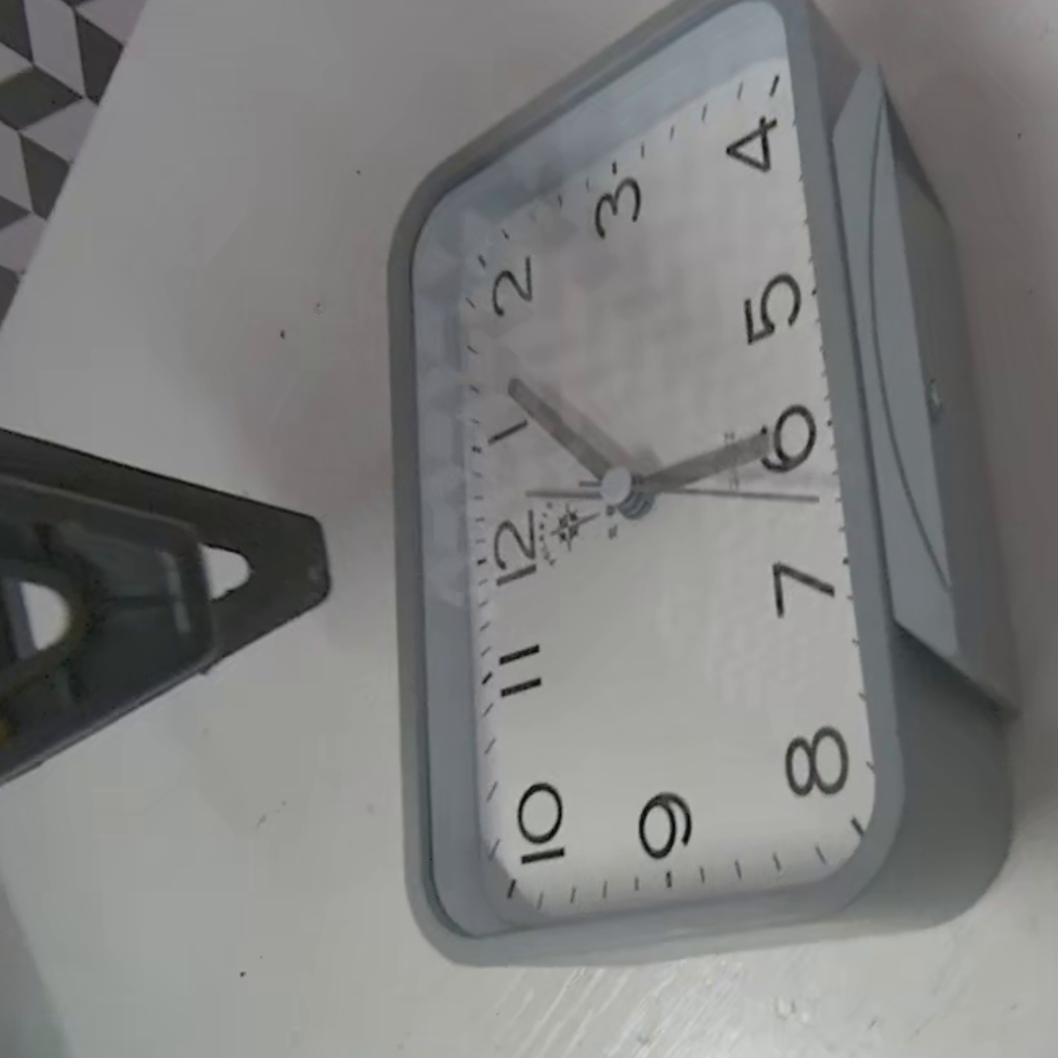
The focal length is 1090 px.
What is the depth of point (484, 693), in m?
0.20
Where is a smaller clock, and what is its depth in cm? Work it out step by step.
Location: (706, 646)
Edges: (681, 1), (716, 947)
Size in the image = sqrt((716 - 681)^2 + (947 - 1)^2) = 947 px
Actual size: about 14.9 cm
Distance from the camera = focal length * actual size / size in the image = 1090 * 14.9 / 947 = 17.1 cm
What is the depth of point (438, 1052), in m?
0.23
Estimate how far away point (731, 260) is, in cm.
18.7
